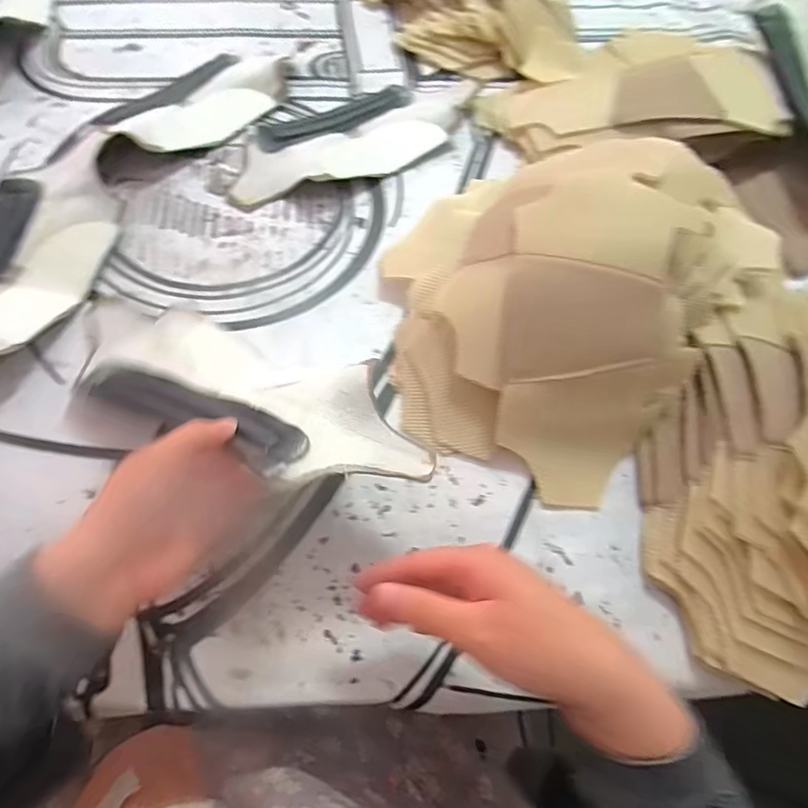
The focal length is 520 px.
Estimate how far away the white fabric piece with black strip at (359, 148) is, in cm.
62.8
